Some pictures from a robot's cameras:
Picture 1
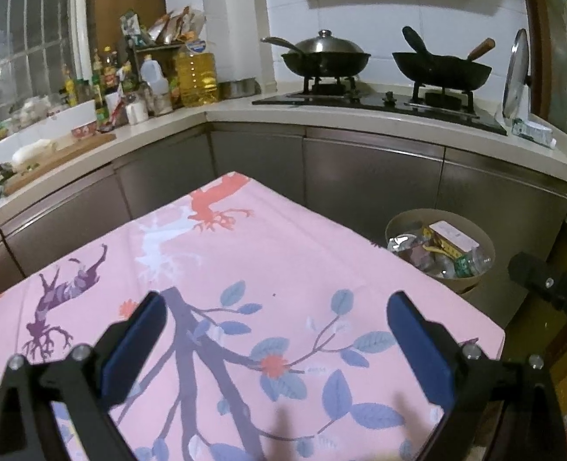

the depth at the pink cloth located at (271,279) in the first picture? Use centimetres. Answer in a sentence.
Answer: The image puts the pink cloth located at (271,279) in the first picture at a depth of 33.8 cm.
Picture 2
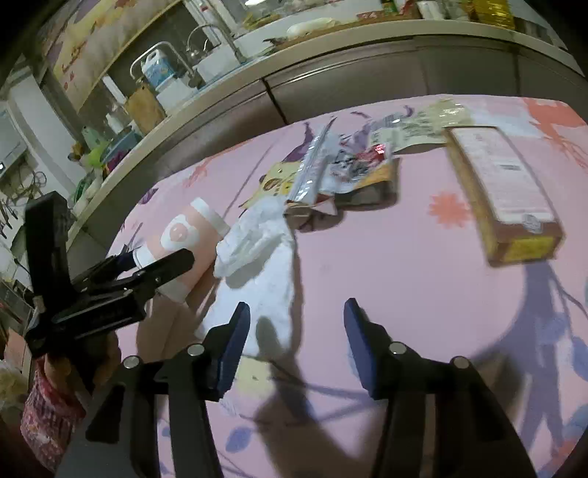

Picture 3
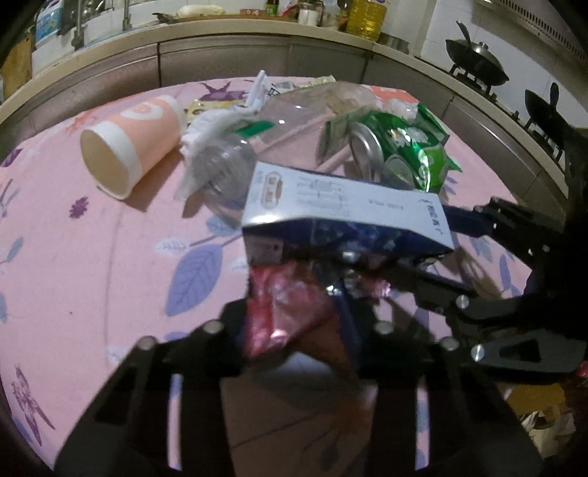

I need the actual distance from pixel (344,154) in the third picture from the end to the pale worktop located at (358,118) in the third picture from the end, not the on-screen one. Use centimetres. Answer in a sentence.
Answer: Taking depth into account, pixel (344,154) in the third picture from the end and the pale worktop located at (358,118) in the third picture from the end are 11.0 cm apart.
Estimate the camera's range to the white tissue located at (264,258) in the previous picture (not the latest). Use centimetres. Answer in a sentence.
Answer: The depth of the white tissue located at (264,258) in the previous picture (not the latest) is 17.5 cm.
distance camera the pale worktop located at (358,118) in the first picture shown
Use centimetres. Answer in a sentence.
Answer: The camera sees the pale worktop located at (358,118) in the first picture shown at a depth of 57.3 cm.
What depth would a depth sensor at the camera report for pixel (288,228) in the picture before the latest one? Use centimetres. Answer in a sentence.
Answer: Pixel (288,228) in the picture before the latest one sits 17.9 cm from the camera.
